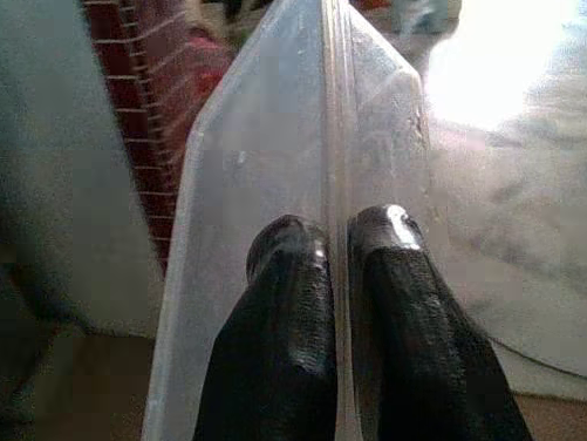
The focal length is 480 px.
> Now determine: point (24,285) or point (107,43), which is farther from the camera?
point (24,285)
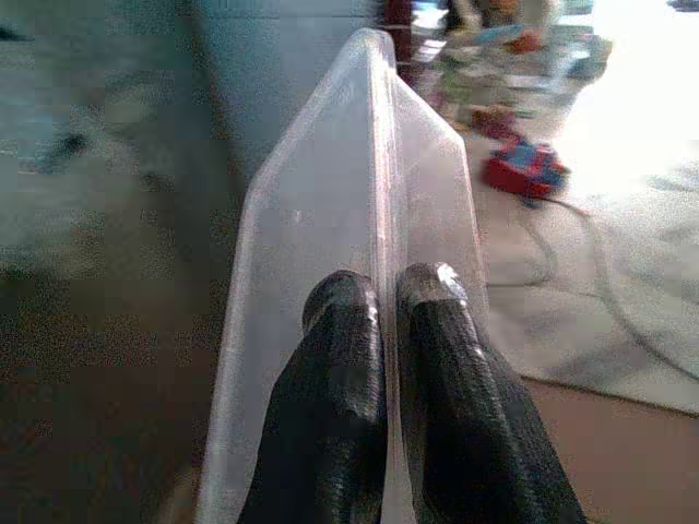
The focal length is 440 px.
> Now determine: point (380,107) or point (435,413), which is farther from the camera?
point (380,107)
